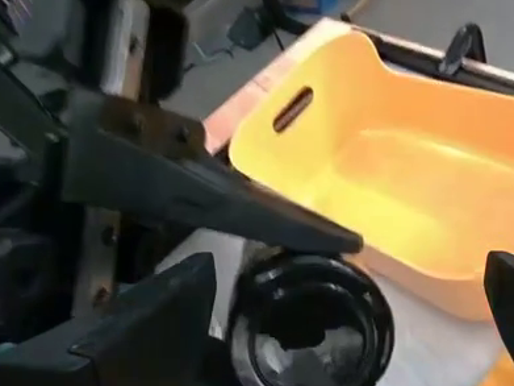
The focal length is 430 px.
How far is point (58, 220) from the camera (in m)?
0.12
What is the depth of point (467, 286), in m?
0.28
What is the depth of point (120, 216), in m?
0.14
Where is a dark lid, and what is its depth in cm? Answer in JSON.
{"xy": [306, 333], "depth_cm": 11.1}
